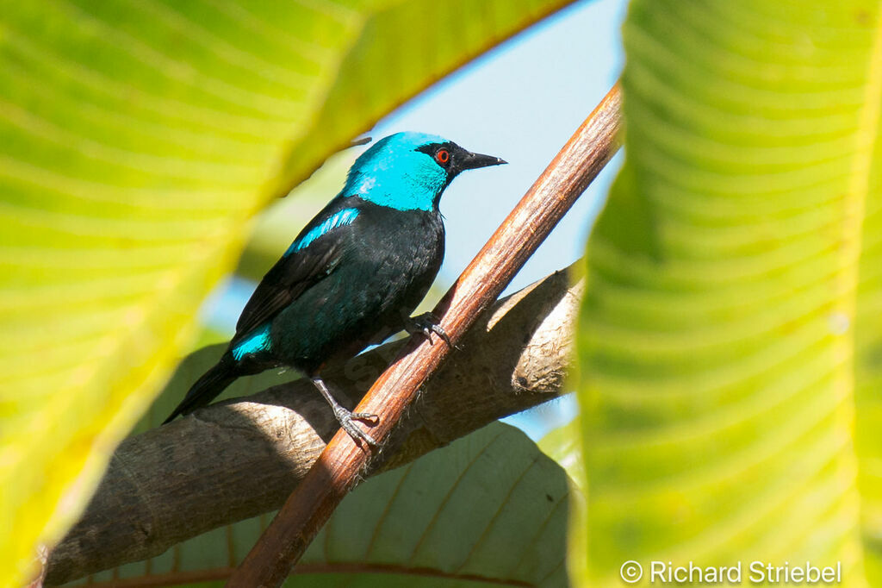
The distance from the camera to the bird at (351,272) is 45.0 cm.
